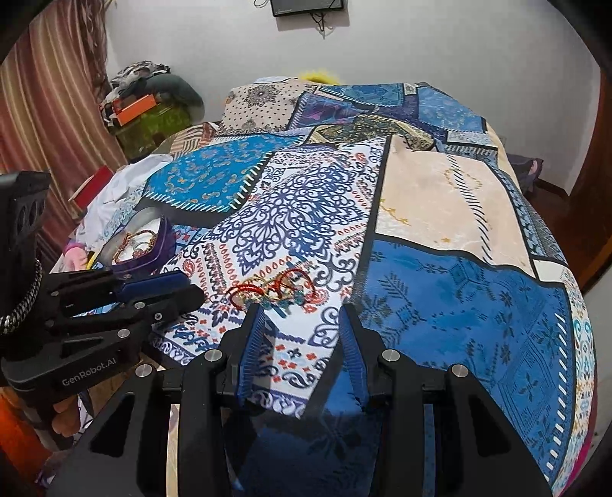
So which is further, pixel (x=324, y=126) or pixel (x=465, y=268)?
Pixel (x=324, y=126).
Does pixel (x=157, y=337) or pixel (x=158, y=202) sit farther from the camera?
Pixel (x=158, y=202).
What is the depth value of pixel (x=153, y=336)? Roughly is fine.
About 0.12 m.
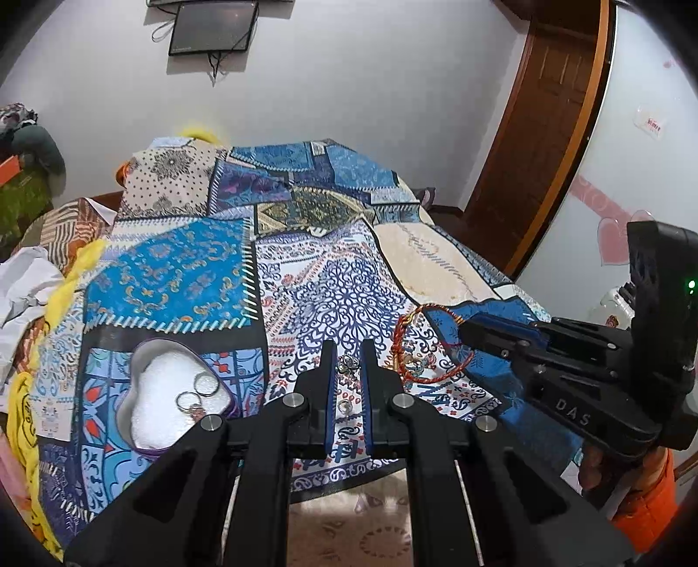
So which is further, pixel (x=268, y=428) or pixel (x=441, y=77)?
Pixel (x=441, y=77).
Does pixel (x=205, y=251) or pixel (x=452, y=110) sit farther from the camera?
Pixel (x=452, y=110).
What is the depth value of pixel (x=230, y=145)? Roughly is fine.
About 1.22 m.
